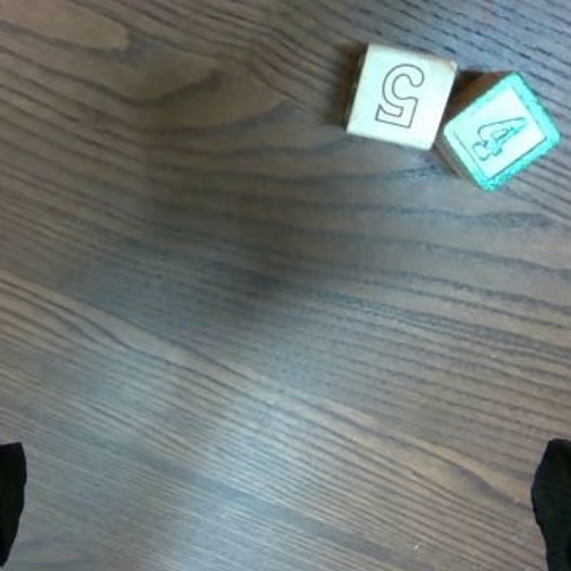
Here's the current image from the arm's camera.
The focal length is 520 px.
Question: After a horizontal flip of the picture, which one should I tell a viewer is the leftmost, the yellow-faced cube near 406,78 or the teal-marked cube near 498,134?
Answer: the teal-marked cube

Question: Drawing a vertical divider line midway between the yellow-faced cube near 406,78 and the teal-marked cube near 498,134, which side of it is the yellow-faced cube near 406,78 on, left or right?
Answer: left

